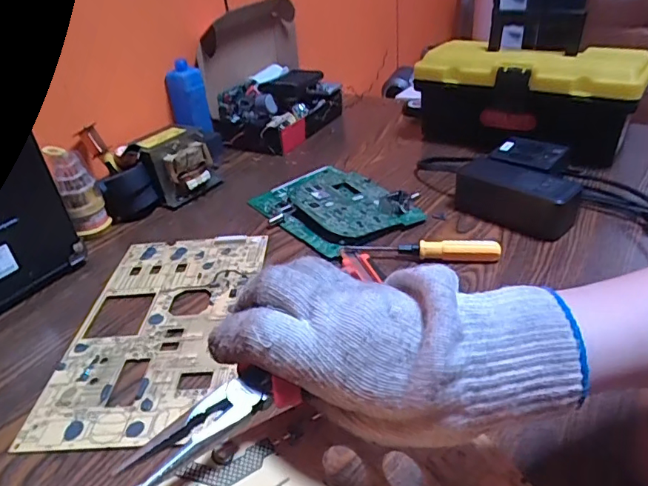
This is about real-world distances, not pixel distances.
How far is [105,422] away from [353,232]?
0.308m

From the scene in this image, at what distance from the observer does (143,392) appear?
1.328 feet

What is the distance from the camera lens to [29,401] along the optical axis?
0.410m

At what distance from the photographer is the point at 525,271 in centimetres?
49.8

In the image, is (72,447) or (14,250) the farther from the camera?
(14,250)

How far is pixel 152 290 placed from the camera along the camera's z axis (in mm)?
520

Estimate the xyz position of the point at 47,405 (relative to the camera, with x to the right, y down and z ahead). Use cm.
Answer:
(-22.5, 13.2, 40.3)

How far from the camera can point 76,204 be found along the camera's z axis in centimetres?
59.9

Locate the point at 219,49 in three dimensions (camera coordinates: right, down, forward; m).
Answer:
(-0.172, -0.319, 0.817)

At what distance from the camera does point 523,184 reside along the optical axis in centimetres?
53.5

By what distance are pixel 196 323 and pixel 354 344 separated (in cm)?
29.5

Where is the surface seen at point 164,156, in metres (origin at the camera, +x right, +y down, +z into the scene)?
(-0.212, -0.115, 0.660)

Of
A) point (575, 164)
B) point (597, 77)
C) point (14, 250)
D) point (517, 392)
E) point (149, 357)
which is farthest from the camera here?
point (575, 164)

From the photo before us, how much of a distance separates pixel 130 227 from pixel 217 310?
0.787 ft

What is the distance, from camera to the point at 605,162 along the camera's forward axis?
2.121ft

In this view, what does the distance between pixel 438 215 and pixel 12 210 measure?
46.1 cm

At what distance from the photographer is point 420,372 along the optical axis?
0.201 meters

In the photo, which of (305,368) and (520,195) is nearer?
(305,368)

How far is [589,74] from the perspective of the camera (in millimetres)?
572

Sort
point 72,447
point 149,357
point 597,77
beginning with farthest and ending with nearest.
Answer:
point 597,77, point 149,357, point 72,447

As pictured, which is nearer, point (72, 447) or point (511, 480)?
point (511, 480)

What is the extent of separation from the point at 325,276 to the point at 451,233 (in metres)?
0.347

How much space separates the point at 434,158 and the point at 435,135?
13.9 cm
